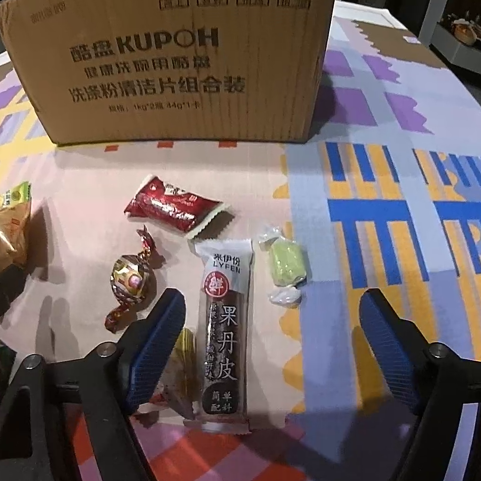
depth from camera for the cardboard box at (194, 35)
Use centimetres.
13.6
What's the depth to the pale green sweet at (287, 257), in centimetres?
15.8
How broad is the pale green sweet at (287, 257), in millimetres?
19
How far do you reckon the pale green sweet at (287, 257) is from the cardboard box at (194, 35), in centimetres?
13.8
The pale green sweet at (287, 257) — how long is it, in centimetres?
2.7
